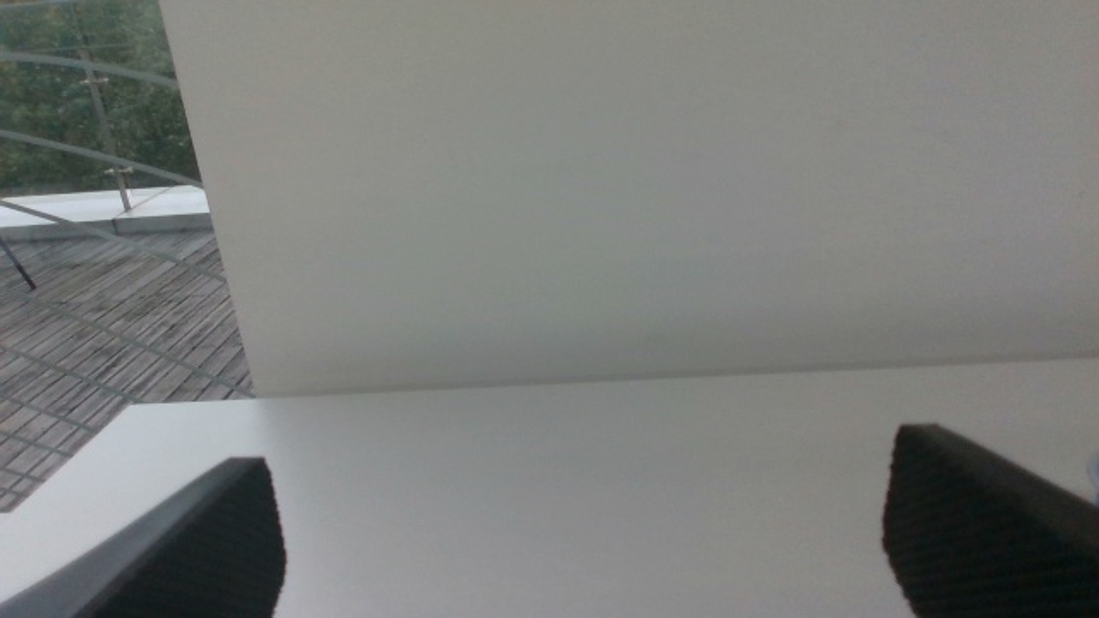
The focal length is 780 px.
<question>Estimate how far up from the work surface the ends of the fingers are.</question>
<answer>about 209 mm</answer>
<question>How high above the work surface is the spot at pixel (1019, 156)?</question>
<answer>about 140 mm</answer>
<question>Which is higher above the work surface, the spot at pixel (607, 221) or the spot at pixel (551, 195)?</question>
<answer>the spot at pixel (551, 195)</answer>
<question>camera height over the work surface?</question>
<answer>about 281 mm</answer>
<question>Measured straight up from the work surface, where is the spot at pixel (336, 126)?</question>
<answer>about 198 mm</answer>
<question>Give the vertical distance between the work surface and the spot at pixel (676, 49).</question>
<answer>about 234 mm</answer>
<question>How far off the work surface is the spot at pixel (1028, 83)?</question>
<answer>about 192 mm</answer>
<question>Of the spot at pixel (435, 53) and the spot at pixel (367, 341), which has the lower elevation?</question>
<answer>the spot at pixel (367, 341)</answer>
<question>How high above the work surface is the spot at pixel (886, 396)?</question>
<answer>about 0 mm</answer>
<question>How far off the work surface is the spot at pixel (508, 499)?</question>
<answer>about 0 mm</answer>
